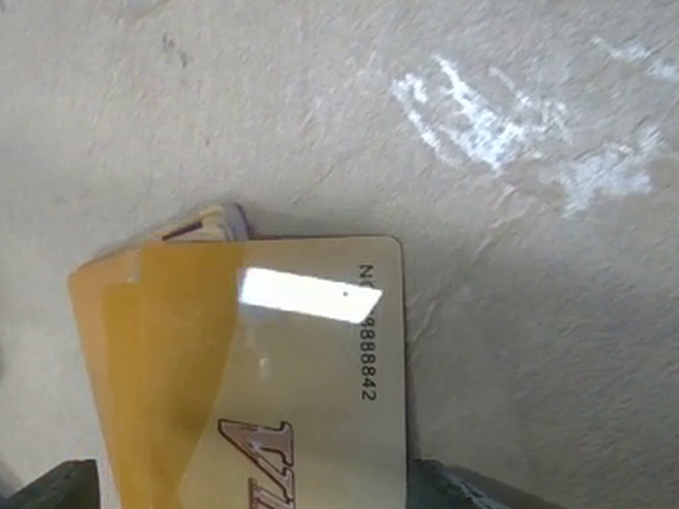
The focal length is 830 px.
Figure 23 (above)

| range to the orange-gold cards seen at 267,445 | 161 mm |
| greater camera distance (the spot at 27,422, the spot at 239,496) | The spot at 27,422 |
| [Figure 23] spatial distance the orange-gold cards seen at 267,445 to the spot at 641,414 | 70 mm |
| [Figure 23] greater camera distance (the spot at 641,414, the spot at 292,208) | The spot at 292,208 |
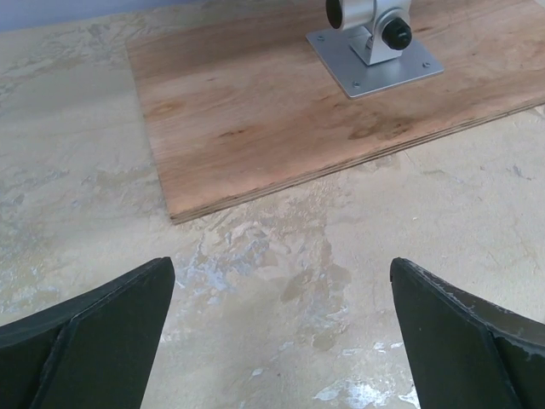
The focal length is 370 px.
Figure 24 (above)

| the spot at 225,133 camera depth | 304 mm |
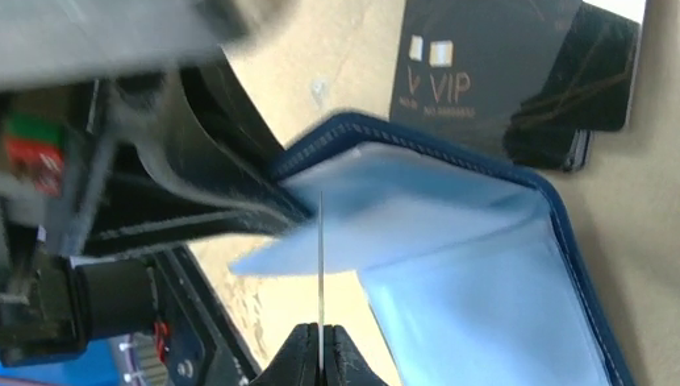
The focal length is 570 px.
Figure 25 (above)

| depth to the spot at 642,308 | 179 mm |
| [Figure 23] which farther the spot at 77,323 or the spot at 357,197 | The spot at 77,323 |
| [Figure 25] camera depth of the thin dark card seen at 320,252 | 217 mm |
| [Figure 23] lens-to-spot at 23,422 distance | 228 mm |
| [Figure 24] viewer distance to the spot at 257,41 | 371 mm |
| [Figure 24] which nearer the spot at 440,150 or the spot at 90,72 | The spot at 440,150 |
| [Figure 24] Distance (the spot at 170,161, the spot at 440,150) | 221 mm |
